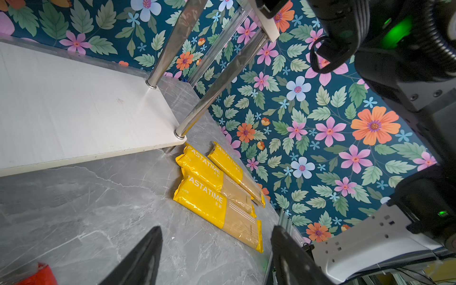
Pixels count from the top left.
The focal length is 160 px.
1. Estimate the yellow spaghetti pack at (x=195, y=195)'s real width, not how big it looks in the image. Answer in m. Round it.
0.08 m
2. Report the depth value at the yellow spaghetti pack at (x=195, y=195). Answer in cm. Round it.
39 cm
